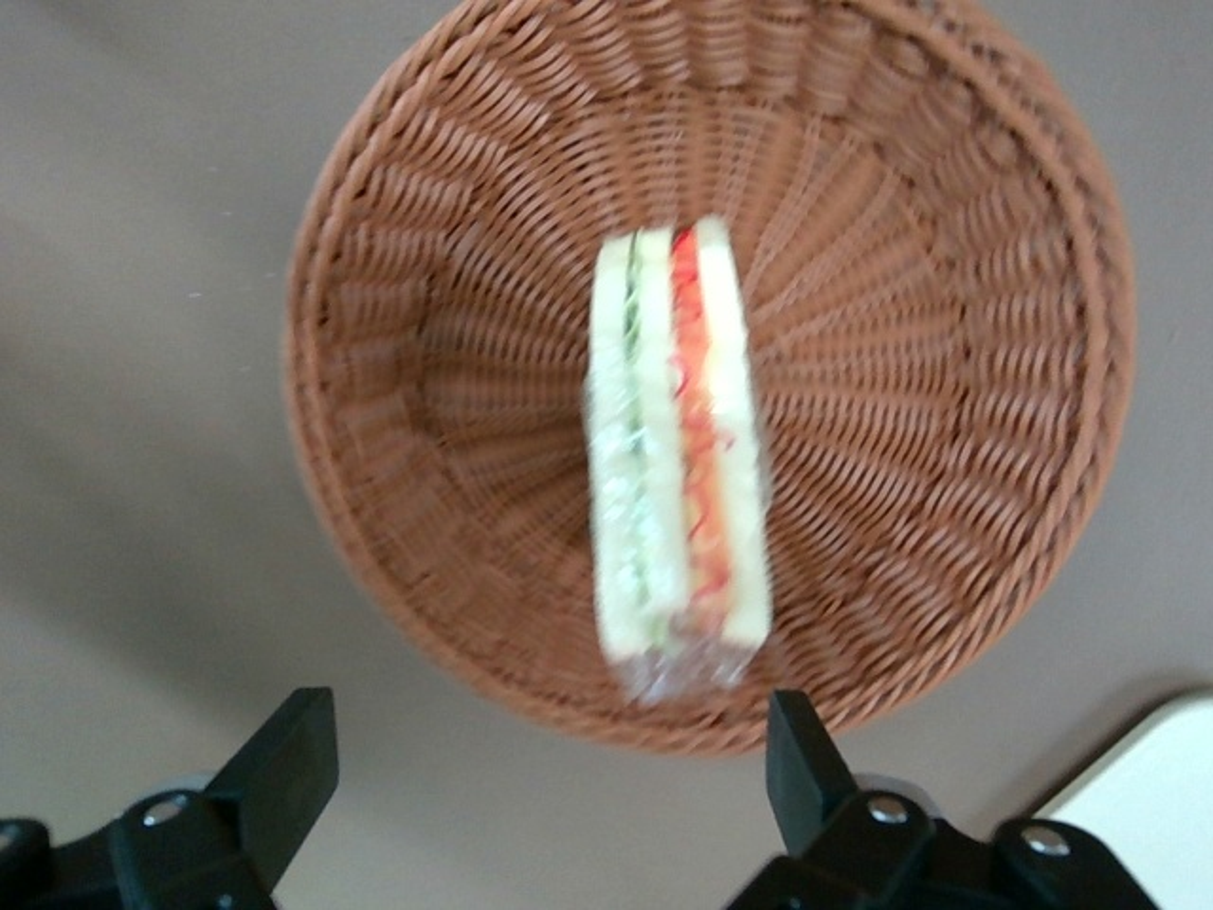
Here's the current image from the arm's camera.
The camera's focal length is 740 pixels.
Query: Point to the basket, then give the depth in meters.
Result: x=381, y=476, 0.295 m
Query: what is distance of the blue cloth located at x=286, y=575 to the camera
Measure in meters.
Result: no blue cloth visible
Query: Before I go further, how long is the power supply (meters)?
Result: not visible
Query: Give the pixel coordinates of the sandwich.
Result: x=681, y=514
